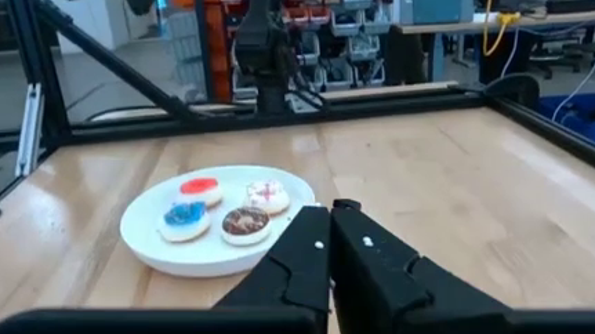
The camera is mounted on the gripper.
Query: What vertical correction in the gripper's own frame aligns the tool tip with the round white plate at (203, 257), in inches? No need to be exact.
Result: 7 inches down.
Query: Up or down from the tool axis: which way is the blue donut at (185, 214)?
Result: Down.
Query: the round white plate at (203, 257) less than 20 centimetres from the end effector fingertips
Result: No.
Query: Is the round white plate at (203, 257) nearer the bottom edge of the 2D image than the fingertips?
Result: Yes.
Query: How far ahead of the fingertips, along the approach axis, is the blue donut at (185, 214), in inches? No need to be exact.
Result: About 11 inches.
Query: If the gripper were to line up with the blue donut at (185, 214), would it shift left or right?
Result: Left!
